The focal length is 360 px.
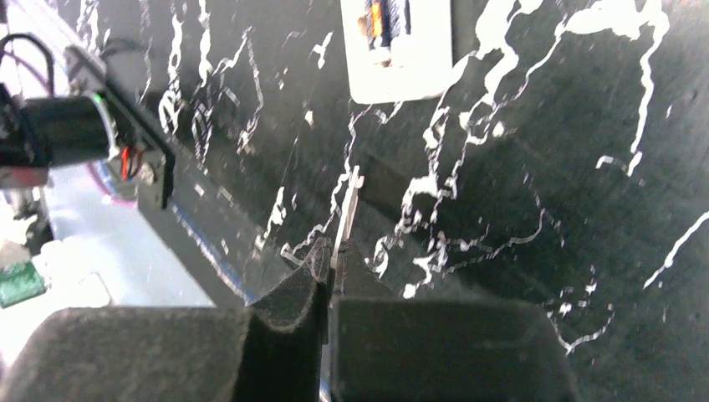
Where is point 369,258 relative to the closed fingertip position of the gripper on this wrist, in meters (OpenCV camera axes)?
(0.016, 0.011, 0.045)

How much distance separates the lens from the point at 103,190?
432 millimetres

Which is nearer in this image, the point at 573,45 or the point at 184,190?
the point at 573,45

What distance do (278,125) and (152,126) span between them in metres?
0.165

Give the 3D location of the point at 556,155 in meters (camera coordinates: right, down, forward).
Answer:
(0.070, -0.017, 0.125)

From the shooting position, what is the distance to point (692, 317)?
0.115 metres

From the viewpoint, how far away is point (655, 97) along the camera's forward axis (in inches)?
4.11

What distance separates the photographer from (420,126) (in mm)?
154

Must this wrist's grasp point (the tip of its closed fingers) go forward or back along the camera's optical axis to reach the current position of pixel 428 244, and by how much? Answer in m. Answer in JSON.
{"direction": "forward", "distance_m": 0.019}

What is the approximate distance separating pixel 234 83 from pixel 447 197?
0.150 metres

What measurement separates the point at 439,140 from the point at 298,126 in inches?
3.26

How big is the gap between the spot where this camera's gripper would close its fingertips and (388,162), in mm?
48

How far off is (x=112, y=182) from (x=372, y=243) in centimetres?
35.9

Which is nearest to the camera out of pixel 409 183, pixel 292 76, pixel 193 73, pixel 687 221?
pixel 687 221

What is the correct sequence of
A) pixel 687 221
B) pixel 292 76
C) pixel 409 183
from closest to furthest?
pixel 687 221 < pixel 409 183 < pixel 292 76

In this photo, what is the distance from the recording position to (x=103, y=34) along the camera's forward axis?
316 millimetres

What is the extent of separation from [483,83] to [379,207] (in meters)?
0.075

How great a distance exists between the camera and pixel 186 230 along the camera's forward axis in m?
0.327

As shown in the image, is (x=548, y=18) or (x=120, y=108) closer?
(x=548, y=18)

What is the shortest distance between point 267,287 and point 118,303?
1.421 feet

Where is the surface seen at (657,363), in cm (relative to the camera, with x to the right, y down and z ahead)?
(10.5, 5.5, 12.4)

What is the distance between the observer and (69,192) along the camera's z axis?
1.801 ft

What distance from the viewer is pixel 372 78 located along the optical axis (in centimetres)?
13.9

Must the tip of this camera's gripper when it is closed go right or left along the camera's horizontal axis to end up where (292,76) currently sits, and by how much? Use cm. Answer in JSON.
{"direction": "left", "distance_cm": 2.5}

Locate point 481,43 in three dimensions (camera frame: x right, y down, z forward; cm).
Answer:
(4.5, -5.7, 12.9)

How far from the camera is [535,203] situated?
0.134m

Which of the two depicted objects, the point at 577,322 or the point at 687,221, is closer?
the point at 687,221
